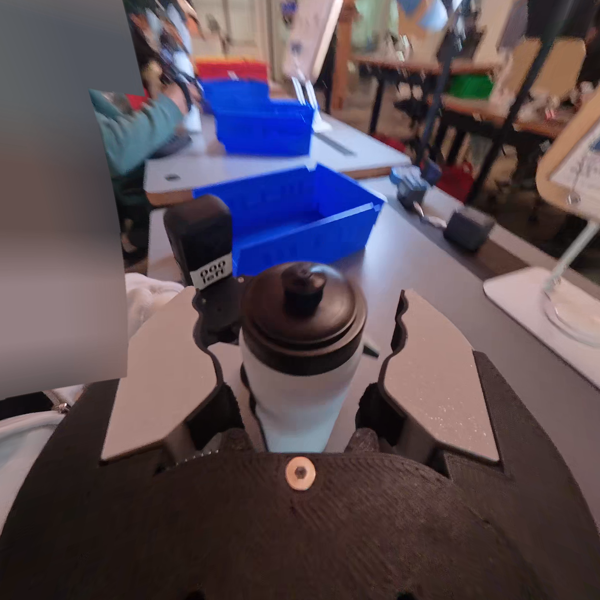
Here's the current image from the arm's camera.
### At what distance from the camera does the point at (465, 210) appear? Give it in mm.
512

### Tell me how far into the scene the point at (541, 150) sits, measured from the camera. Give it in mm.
1332

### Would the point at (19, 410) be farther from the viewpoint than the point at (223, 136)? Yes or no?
no

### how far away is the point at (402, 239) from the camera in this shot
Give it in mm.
543

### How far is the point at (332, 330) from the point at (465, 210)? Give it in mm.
548

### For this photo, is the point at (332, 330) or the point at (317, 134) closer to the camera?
point at (332, 330)

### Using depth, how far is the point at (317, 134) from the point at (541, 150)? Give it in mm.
1280

